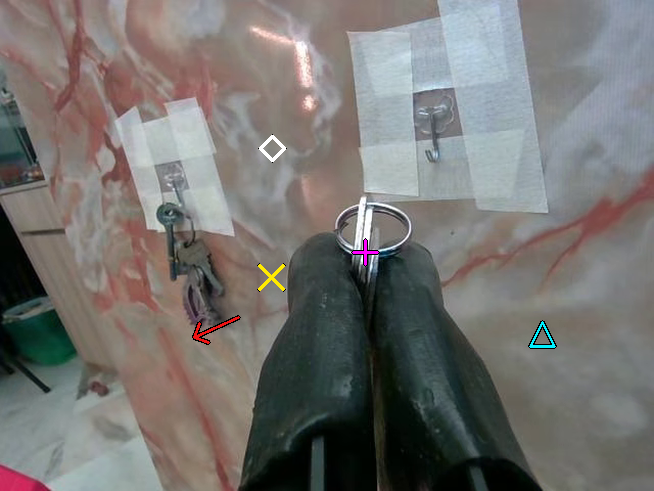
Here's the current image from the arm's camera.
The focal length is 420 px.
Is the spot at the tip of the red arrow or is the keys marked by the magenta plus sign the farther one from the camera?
The spot at the tip of the red arrow.
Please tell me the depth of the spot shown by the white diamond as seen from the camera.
0.27 m.
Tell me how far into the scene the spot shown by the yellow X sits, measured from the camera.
0.31 m.
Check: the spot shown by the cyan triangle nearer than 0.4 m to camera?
Yes.
